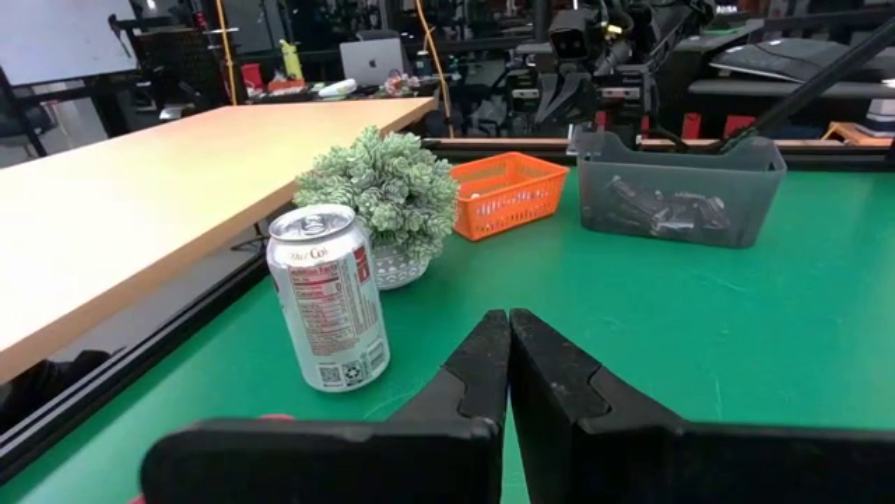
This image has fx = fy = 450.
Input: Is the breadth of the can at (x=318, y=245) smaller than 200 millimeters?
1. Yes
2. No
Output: 1
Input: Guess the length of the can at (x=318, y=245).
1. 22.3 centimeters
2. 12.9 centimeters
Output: 2
